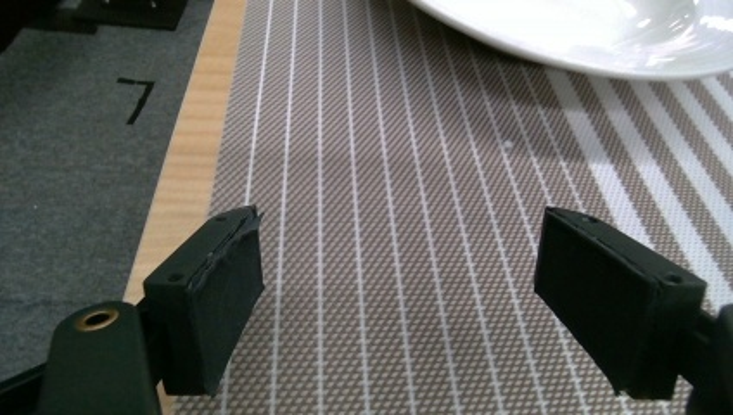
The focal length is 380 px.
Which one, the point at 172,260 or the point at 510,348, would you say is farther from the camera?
the point at 510,348

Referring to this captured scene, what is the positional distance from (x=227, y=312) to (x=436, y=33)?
17.8 cm

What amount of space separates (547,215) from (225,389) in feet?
0.319

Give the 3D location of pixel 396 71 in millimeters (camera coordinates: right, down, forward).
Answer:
(15, -64, 178)

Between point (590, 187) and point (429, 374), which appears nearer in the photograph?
point (429, 374)

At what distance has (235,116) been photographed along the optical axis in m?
0.154

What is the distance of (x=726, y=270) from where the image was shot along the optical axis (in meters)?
0.140

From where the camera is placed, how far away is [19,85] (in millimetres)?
965

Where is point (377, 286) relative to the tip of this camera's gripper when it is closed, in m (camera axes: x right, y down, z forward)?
(-0.006, 0.019, 0.011)

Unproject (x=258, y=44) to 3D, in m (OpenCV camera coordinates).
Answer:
(-0.051, -0.078, 0.178)

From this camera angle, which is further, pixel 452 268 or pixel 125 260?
pixel 125 260

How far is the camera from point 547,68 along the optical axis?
0.192 metres

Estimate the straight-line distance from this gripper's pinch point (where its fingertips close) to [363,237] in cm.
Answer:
2.3

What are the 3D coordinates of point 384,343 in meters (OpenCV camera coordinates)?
(0.006, 0.042, 0.114)

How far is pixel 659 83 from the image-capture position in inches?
7.66

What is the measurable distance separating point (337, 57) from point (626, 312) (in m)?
0.155

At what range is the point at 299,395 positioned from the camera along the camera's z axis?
10.5cm

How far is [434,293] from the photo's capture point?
0.124 m

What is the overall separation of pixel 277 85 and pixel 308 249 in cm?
8.0

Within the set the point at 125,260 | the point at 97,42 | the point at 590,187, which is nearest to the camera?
the point at 590,187

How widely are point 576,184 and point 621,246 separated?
91 mm

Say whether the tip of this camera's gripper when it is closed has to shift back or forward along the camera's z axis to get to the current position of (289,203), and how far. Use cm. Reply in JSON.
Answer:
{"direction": "forward", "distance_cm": 2.3}

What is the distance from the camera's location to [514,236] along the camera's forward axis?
0.138 metres

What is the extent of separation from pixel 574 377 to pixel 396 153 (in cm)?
9.8

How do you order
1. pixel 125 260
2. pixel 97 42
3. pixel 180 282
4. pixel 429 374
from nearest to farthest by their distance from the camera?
pixel 180 282 < pixel 429 374 < pixel 125 260 < pixel 97 42

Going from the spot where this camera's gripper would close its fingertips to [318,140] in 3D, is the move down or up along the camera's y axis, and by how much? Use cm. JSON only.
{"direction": "up", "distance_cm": 3.3}

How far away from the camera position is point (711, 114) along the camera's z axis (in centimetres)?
18.6
